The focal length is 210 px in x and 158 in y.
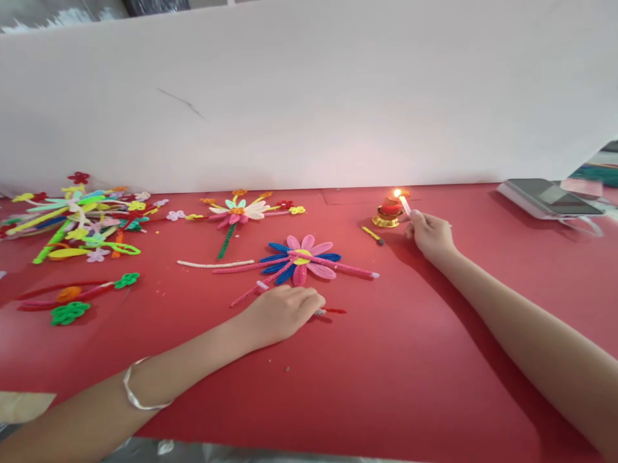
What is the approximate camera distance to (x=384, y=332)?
0.282 m

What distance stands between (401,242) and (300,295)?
0.255 m

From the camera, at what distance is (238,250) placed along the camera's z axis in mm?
392

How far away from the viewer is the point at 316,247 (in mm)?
390

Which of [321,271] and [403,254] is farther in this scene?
[403,254]

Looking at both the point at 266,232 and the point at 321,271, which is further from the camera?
the point at 266,232

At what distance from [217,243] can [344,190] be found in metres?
0.372

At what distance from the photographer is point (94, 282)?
321 mm

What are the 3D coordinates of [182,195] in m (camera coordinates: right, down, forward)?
(-0.365, -0.137, 0.565)

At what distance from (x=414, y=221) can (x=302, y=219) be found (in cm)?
21.8

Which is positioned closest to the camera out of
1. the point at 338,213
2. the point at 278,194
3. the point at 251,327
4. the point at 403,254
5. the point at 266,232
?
the point at 251,327

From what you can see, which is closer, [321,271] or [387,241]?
[321,271]

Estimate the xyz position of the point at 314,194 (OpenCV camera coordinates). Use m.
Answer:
(0.013, -0.131, 0.562)

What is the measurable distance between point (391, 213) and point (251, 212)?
29.4 cm

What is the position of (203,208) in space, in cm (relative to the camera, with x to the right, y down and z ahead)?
(-27.0, -7.8, 50.4)

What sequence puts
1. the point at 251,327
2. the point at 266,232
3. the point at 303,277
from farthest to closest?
the point at 266,232, the point at 303,277, the point at 251,327

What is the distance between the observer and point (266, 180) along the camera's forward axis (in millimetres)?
564

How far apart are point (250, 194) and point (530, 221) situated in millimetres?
614

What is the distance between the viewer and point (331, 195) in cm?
55.8

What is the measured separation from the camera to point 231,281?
337 millimetres

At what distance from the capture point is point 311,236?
410mm

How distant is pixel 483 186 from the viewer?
580 mm

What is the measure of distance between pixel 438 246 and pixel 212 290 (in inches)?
14.49
